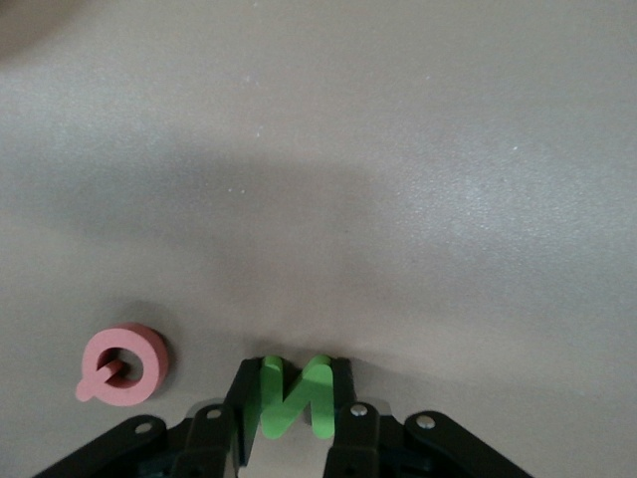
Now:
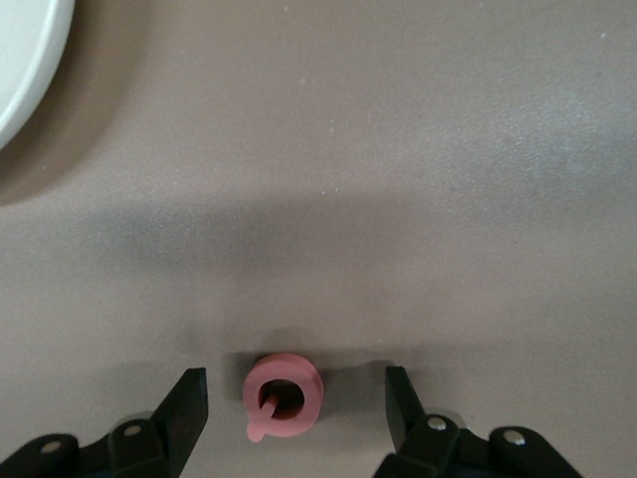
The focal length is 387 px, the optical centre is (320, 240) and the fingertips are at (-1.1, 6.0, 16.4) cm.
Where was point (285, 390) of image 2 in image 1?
[129, 359]
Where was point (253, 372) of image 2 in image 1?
[101, 334]
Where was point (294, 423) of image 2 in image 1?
[126, 394]
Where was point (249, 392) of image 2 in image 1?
[91, 352]
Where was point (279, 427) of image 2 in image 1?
[110, 394]
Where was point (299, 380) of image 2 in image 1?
[142, 354]
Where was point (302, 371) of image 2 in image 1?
[148, 347]
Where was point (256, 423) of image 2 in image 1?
[88, 383]
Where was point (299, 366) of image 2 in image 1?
[147, 341]
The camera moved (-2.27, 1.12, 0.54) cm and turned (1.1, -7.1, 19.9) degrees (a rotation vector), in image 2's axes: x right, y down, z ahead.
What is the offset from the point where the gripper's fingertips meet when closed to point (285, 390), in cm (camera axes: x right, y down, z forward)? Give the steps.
Match in image 1: (129, 359)
Lens distortion: small
Corrected for the turn = (129, 359) rotated by (-1.1, 7.1, -19.9) degrees = (234, 410)
Shift in x = 234 − 285 = -51 px
Pixels from centre = 234 − 320 = -86 px
Depth = (focal length × move right − pixels from centre × move ahead) / shift = (387 × (-2.27) − (-86) × 0.54) / (-51) = (-878.49 − (-46.44)) / (-51) = -832.05 / (-51) = 16.3 cm
Right of the camera = (x − centre x) × depth / focal length = (285 − 320) × 16.3 / 387 = -1.5 cm
Down from the camera = (y − centre y) × depth / focal length = (390 − 240) × 16.3 / 387 = 6.3 cm
Offset = (right, down, depth) − fingertips = (-1.5, 6.3, 16.3) − (-1.1, 6.0, 16.4) = (-0.4, 0.3, -0.1) cm
Between the fingers? yes
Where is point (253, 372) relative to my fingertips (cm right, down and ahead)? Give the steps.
Match in image 1: (101, 334)
Lens distortion: small
Corrected for the turn = (101, 334) rotated by (-1.1, 7.1, -19.9) degrees = (201, 394)
Shift in x = 201 − 253 = -52 px
Pixels from centre = 201 − 320 = -119 px
Depth = (focal length × move right − pixels from centre × move ahead) / shift = (387 × (-2.27) − (-119) × 0.54) / (-52) = (-878.49 − (-64.26)) / (-52) = -814.23 / (-52) = 15.7 cm
Right of the camera = (x − centre x) × depth / focal length = (253 − 320) × 15.7 / 387 = -2.7 cm
Down from the camera = (y − centre y) × depth / focal length = (372 − 240) × 15.7 / 387 = 5.4 cm
Offset = (right, down, depth) − fingertips = (-2.7, 5.4, 15.7) − (-1.1, 6.0, 16.4) = (-1.6, -0.6, -0.7) cm
Between the fingers? yes
